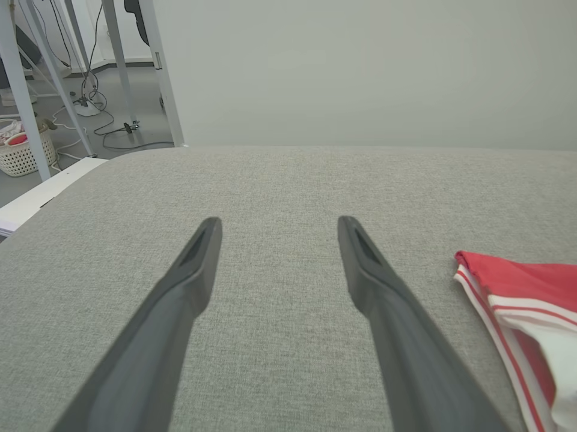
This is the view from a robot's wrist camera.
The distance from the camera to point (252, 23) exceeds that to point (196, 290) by 465 mm.
